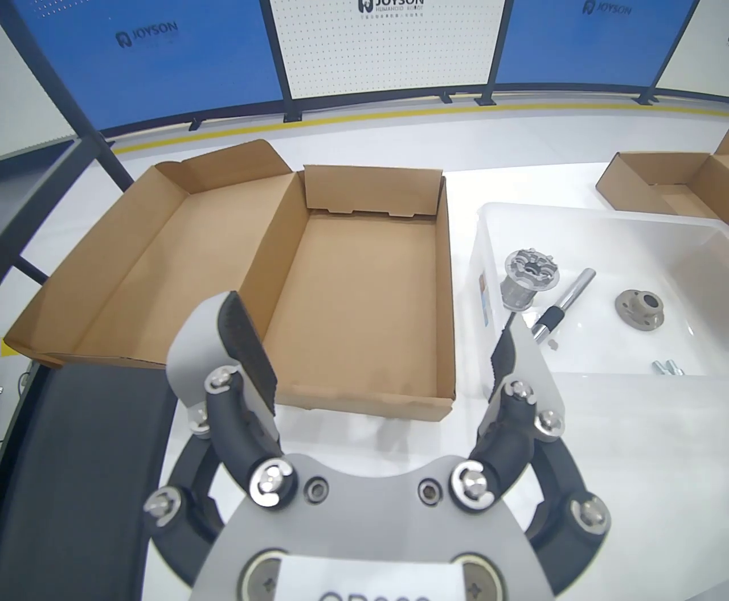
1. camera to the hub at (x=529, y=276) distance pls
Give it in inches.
Depth: 11.4 inches.
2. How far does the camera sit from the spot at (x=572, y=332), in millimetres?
It's 307 millimetres away.
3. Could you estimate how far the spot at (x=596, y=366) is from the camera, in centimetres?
Looks like 28.5 centimetres.
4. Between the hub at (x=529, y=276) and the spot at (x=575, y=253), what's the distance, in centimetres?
12.0 centimetres or so.
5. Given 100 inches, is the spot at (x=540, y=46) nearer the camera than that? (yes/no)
yes
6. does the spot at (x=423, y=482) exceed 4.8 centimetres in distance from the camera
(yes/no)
yes
